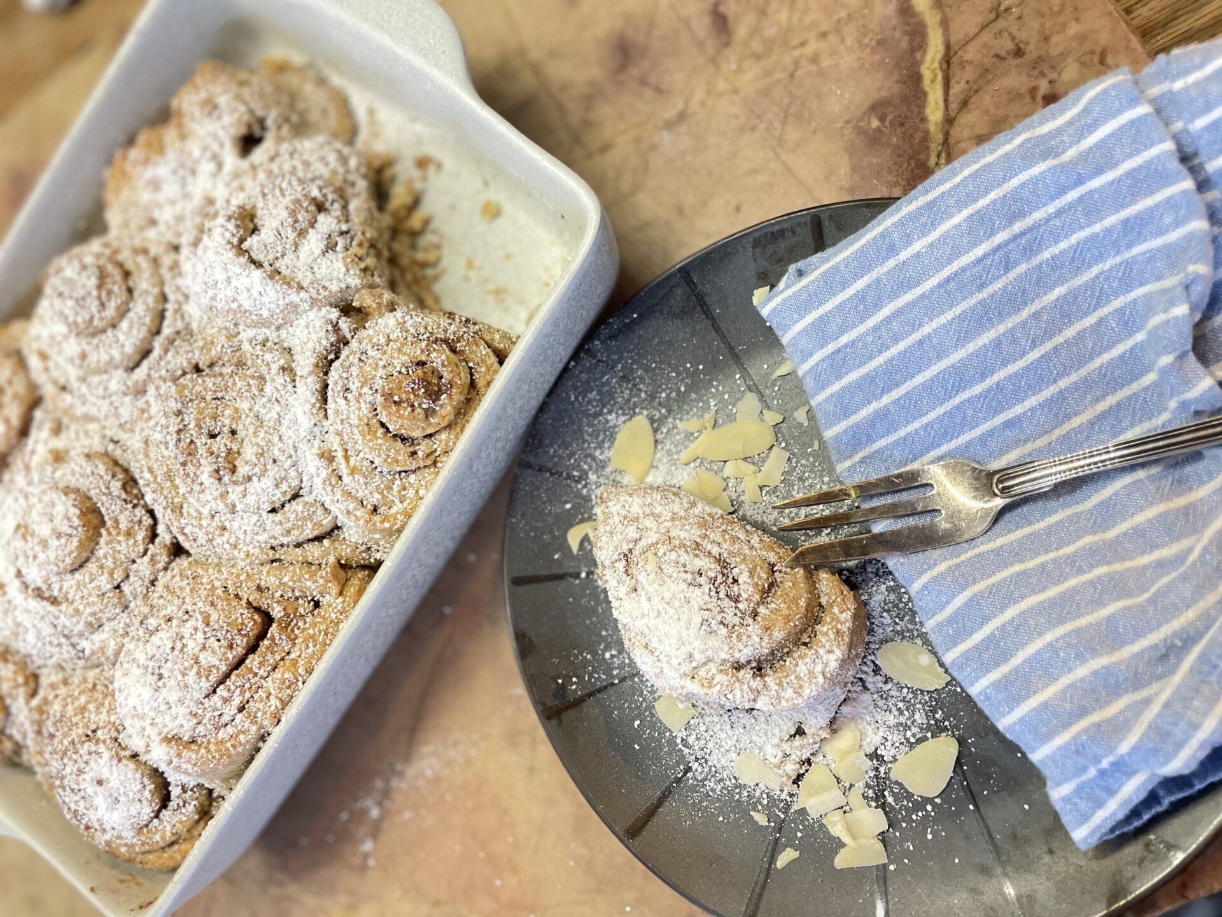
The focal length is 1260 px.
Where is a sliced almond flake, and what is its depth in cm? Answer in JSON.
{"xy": [731, 442], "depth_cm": 32.3}
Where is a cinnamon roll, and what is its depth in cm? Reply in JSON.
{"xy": [723, 607], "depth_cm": 29.4}
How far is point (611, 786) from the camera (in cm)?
31.9
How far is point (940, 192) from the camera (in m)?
0.293
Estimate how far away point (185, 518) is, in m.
0.321
